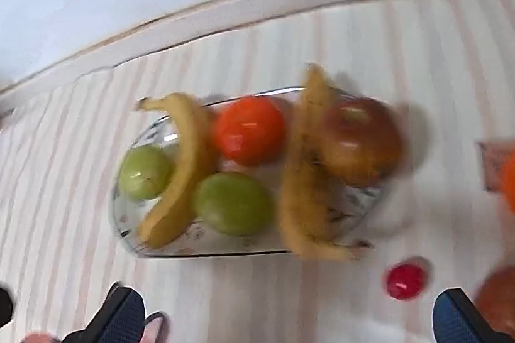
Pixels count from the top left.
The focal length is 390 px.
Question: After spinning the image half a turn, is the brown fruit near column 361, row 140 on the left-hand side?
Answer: yes

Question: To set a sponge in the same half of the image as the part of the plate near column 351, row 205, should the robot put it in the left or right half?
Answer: right

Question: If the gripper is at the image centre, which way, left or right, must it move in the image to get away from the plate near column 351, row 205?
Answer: left

